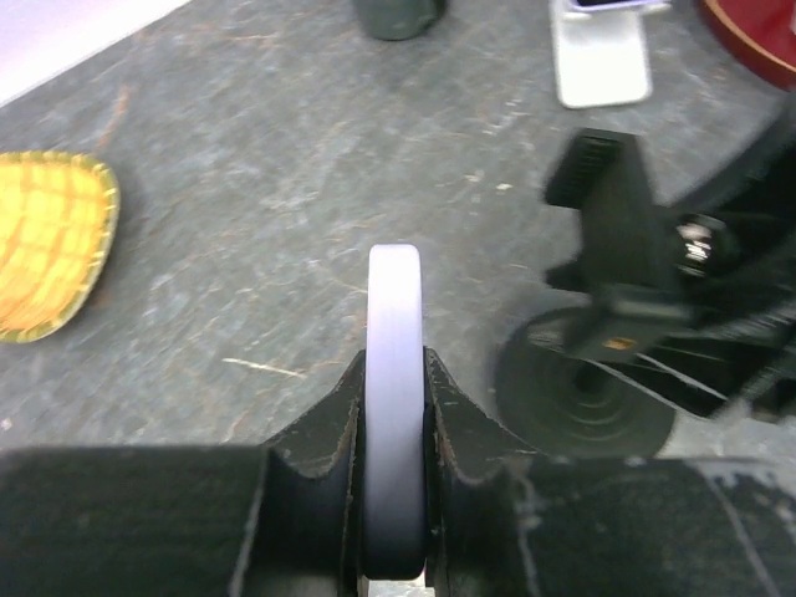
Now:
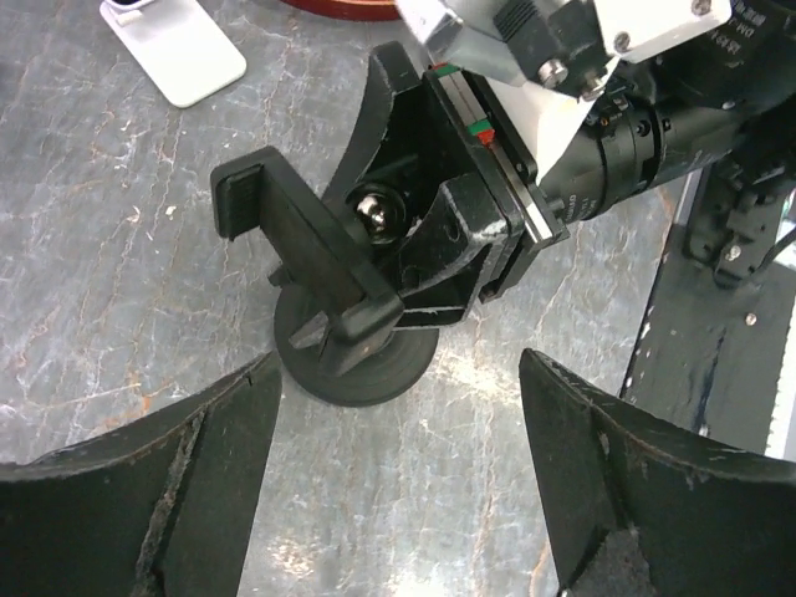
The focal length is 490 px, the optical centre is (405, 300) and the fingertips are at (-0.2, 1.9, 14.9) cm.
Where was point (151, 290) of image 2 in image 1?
[449, 240]
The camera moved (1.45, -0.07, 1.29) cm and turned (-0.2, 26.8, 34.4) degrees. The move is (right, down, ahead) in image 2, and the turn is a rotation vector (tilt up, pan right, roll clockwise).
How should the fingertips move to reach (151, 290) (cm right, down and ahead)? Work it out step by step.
Same point in image 1: (449, 240)
Lens distortion: small, but the point shifts too little to triangulate reliably
Estimated depth ≈ 32.9 cm
Right of the camera = (x - centre x) * depth / focal length = (151 - 405) * 32.9 / 490 = -17.1 cm
Down from the camera = (y - centre y) * depth / focal length = (290 - 300) * 32.9 / 490 = -0.7 cm
Offset = (right, down, depth) - fingertips = (-17.1, -0.7, 32.9) - (-0.2, 1.9, 14.9) = (-16.9, -2.6, 18.0) cm
Would closing now pinch that exact spot? no
